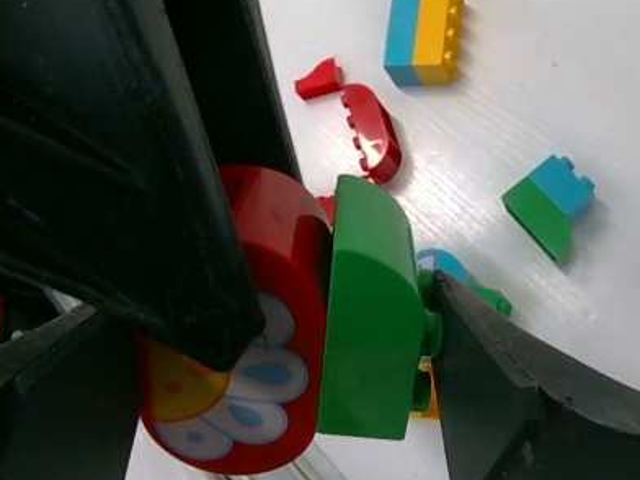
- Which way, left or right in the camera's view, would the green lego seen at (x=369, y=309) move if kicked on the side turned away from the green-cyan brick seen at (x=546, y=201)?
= right
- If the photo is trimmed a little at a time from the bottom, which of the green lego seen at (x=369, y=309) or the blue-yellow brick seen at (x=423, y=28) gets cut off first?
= the green lego
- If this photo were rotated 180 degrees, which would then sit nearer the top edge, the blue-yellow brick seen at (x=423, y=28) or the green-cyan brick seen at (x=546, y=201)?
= the green-cyan brick
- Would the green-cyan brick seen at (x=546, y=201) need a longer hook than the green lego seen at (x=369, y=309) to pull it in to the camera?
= yes
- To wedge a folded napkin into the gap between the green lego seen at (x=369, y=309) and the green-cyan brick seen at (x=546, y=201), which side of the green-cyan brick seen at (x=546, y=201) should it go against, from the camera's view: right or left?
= left
